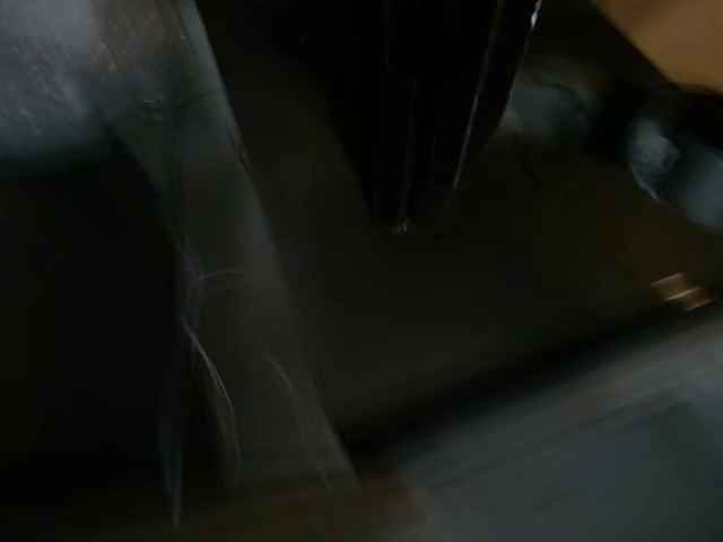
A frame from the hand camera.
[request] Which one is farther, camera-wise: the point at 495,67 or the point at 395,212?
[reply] The point at 395,212.
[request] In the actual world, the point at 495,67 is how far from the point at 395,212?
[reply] 36mm.
